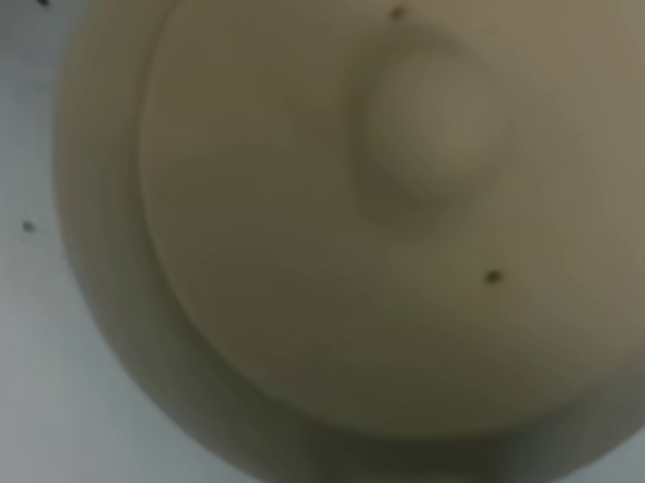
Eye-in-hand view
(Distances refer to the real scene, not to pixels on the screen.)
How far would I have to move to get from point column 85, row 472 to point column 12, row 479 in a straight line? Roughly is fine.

~1 in

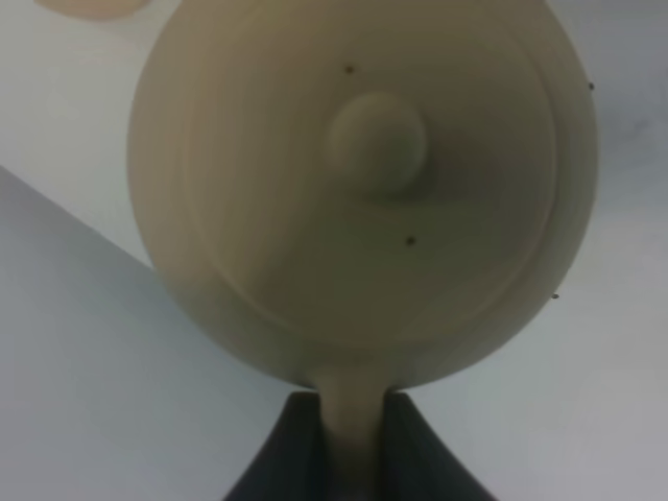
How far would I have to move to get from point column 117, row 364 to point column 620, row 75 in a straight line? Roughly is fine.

~13 in

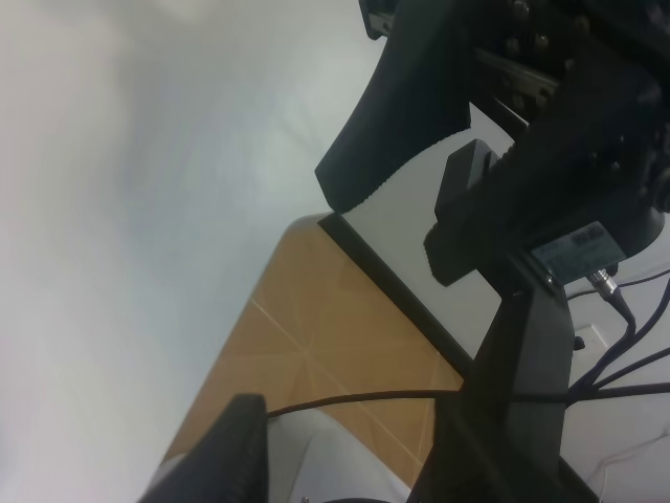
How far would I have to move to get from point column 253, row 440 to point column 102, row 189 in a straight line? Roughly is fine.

~7 in

